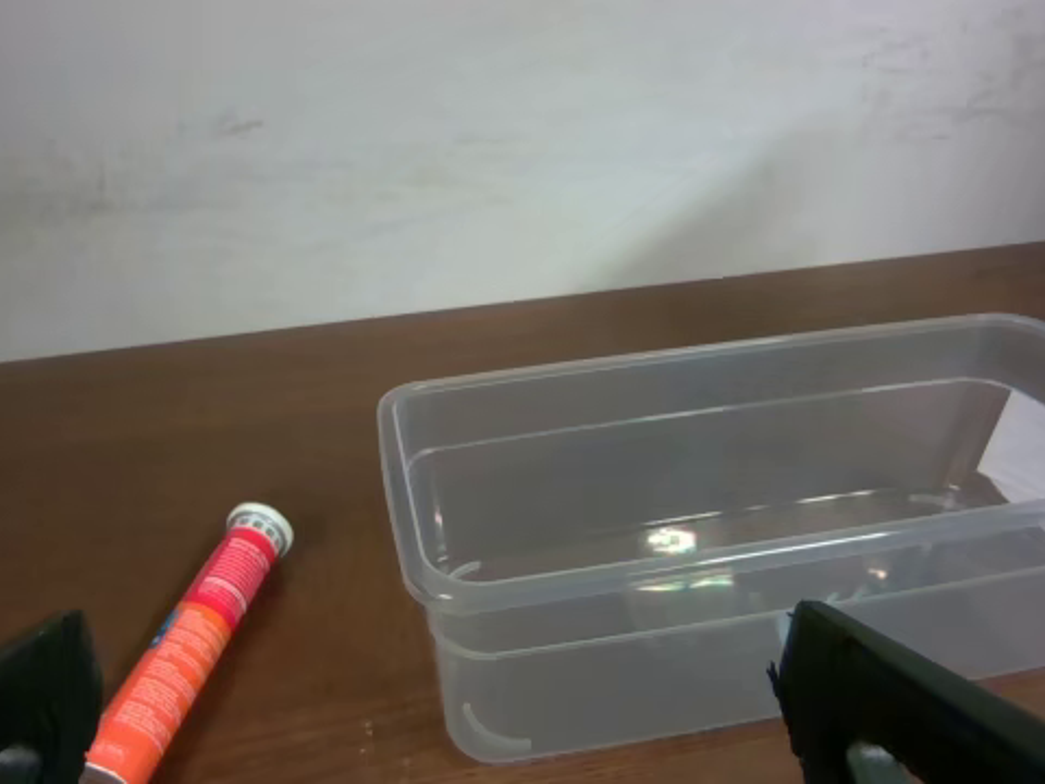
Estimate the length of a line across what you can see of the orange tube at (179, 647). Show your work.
Actual span ~ 2.8 cm
Endpoints: (156, 633), (214, 668)
Apparent span = sqrt((214 - 156)**2 + (668 - 633)**2) = 68 px
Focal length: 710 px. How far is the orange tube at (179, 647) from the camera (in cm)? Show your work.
Distance = focal length * actual span / apparent span = 710 * 2.8 / 68 = 29.2 cm
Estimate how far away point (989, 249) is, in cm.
71.0
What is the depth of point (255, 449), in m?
0.46
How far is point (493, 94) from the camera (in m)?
0.57
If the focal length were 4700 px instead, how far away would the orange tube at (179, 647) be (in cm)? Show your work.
Distance = focal length * actual span / apparent span = 4700 * 2.8 / 68 = 193.5 cm
